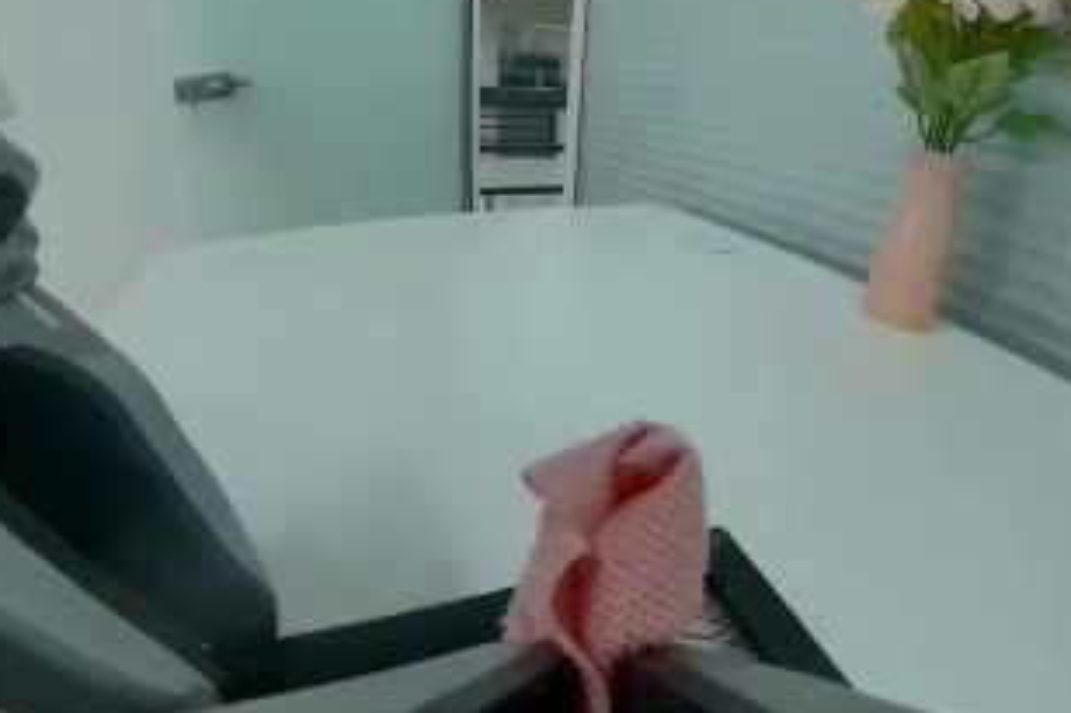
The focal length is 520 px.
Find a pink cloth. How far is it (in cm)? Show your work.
Location: (610, 589)
Edges: (510, 608), (682, 632)
Apparent span = √((682 − 510)² + (632 − 608)²) = 174 px
True span ≈ 3.8 cm
Depth = focal length × true span / apparent span = 520 × 3.8 / 174 = 11.4 cm
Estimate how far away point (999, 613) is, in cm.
14.3
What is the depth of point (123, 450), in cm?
10.7
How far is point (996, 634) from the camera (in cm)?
13.6
